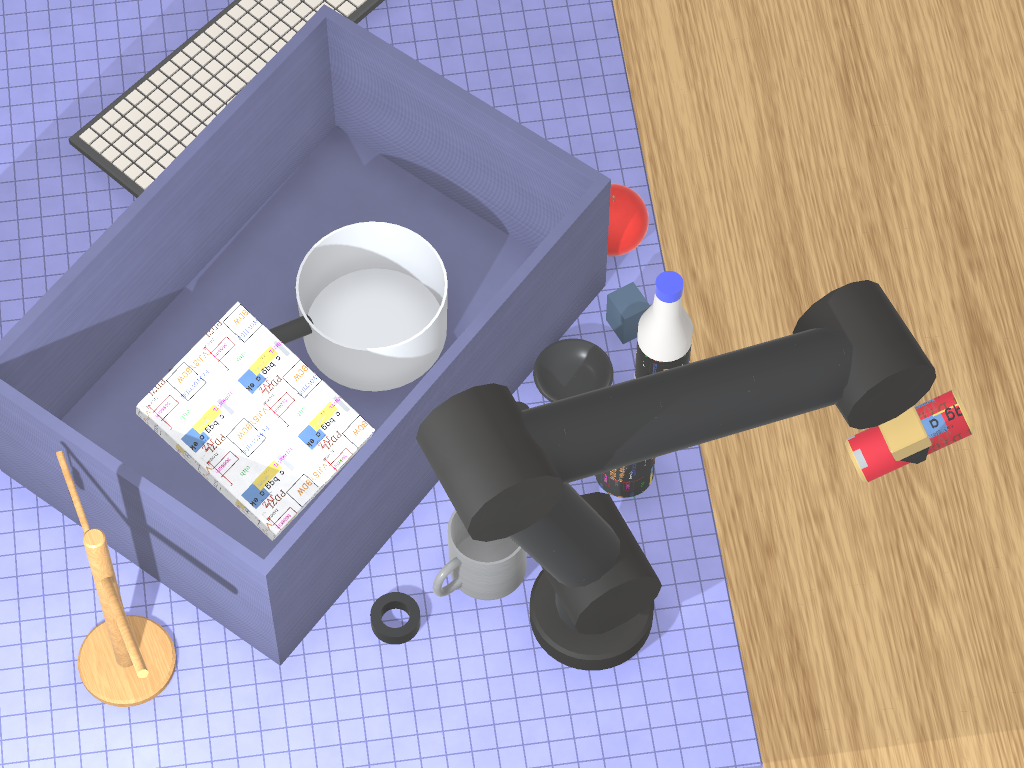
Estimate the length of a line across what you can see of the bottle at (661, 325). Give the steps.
Physical size ~ 5.8 cm
Edge pixels: (639, 323), (692, 328)
Apparent size = sqrt((692 - 639)**2 + (328 - 323)**2) = 53 px
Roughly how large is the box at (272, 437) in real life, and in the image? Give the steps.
Physical size ~ 20.3 cm
Edge pixels: (185, 356), (324, 485)
Apparent size = sqrt((324 - 185)**2 + (485 - 356)**2) = 190 px
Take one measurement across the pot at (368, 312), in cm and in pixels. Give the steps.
Physical size ~ 19.1 cm
Edge pixels: (334, 380), (410, 230)
Apparent size = sqrt((410 - 334)**2 + (380 - 230)**2) = 168 px
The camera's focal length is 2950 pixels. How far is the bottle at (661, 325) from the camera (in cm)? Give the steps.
Depth = focal length * physical size / apparent size = 2950 * 5.8 / 53 = 322.8 cm
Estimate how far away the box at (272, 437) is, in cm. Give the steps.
Depth = focal length * physical size / apparent size = 2950 * 20.3 / 190 = 315.2 cm
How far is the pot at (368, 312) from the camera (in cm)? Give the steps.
Depth = focal length * physical size / apparent size = 2950 * 19.1 / 168 = 335.4 cm
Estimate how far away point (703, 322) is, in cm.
432.9
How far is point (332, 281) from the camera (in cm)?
341.3
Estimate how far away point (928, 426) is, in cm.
319.2
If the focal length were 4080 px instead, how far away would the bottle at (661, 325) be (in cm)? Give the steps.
Depth = focal length * physical size / apparent size = 4080 * 5.8 / 53 = 446.5 cm
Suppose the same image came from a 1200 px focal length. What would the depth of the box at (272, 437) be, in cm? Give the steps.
Depth = focal length * physical size / apparent size = 1200 * 20.3 / 190 = 128.2 cm
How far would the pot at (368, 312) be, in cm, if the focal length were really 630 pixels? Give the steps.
Depth = focal length * physical size / apparent size = 630 * 19.1 / 168 = 71.6 cm
